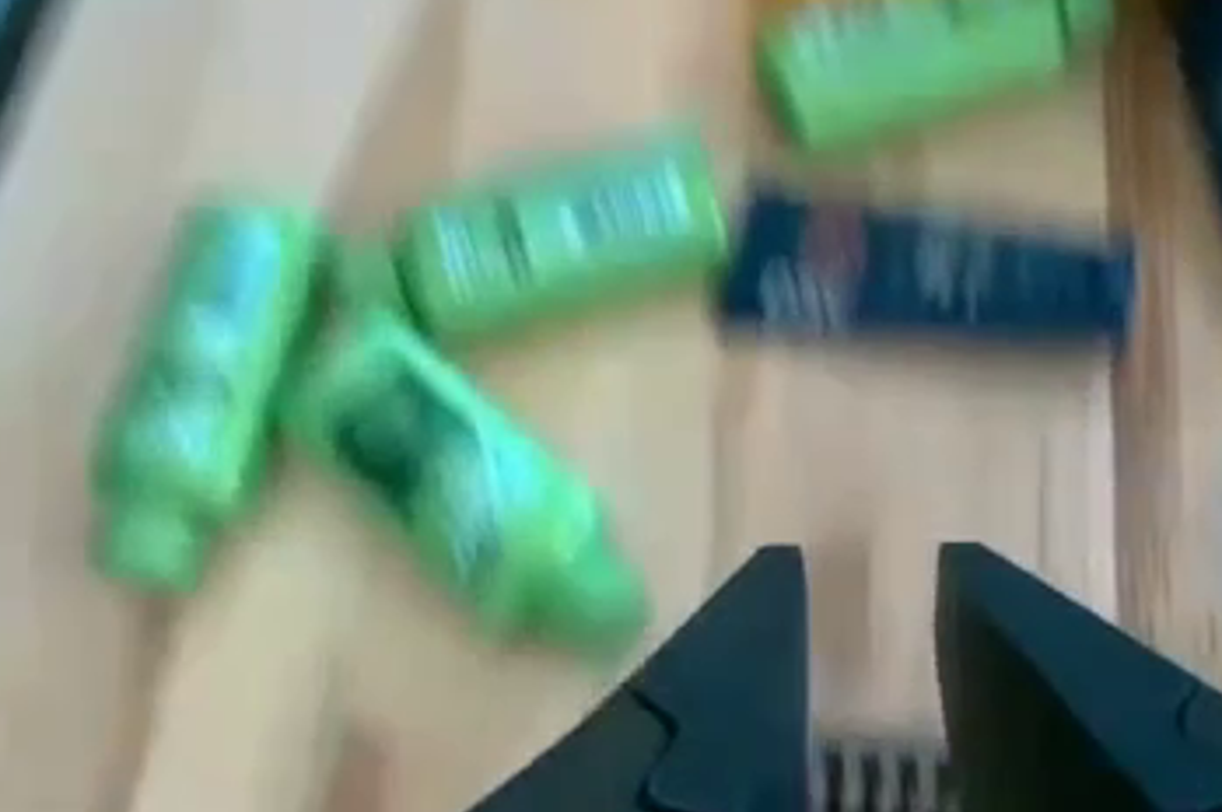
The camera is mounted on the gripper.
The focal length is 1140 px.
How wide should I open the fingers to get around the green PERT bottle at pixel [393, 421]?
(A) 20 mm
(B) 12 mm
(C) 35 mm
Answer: C
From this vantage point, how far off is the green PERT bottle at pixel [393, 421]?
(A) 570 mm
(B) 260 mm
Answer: B
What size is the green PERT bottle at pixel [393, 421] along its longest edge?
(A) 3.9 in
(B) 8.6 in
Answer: A
